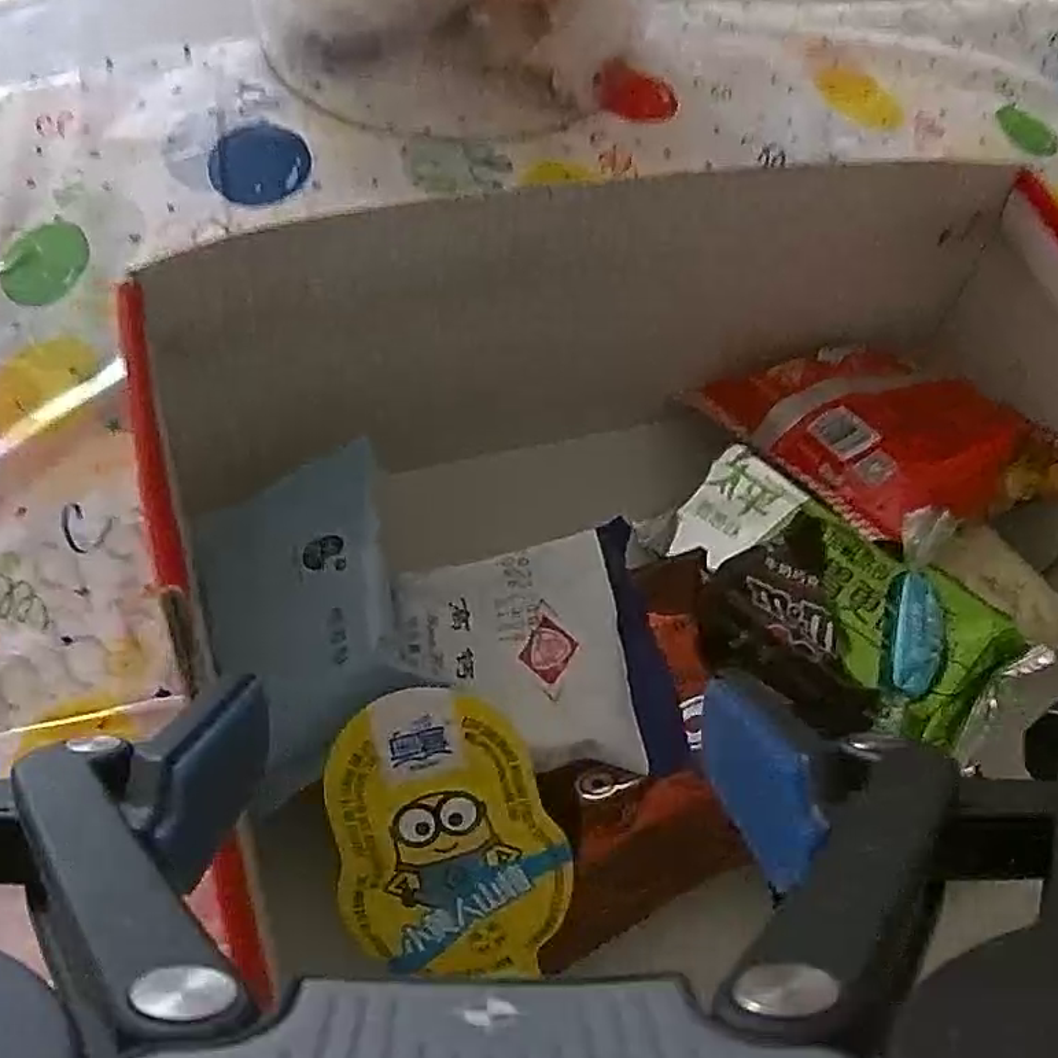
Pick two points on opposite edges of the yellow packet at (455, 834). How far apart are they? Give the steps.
Actual size ≈ 4.8 cm
Edges: (339, 850), (553, 822)
Apparent size = sqrt((553 - 339)^2 + (850 - 822)^2) = 216 px
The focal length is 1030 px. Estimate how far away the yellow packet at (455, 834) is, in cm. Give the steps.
Depth = focal length * actual size / apparent size = 1030 * 4.8 / 216 = 22.9 cm
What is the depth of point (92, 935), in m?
0.066
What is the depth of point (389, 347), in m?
0.282
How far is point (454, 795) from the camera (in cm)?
21.7
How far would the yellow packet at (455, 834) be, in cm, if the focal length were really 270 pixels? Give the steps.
Depth = focal length * actual size / apparent size = 270 * 4.8 / 216 = 6.0 cm
